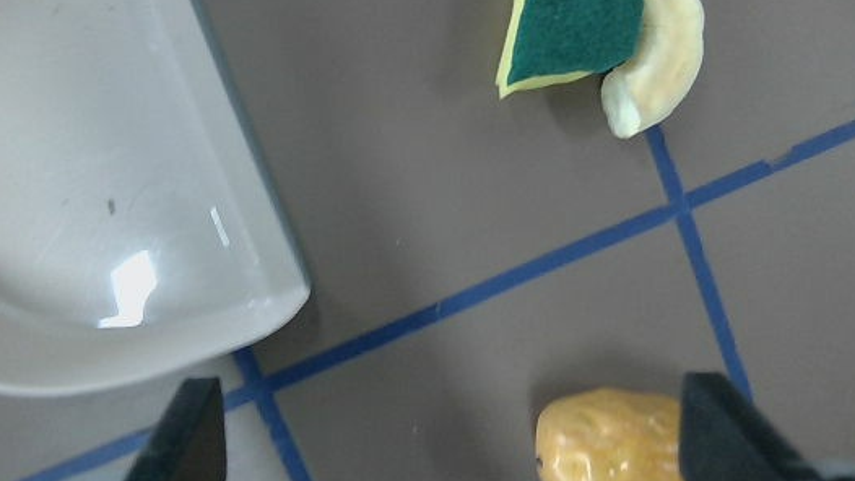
To face the dustpan head-on, the arm should shift in its camera frame up.
Compared with the fingertips, the dustpan sits off to the side by 17.9 cm to the left.
The forward offset of the dustpan from the gripper's fingertips along the gripper's axis is 19.7 cm.
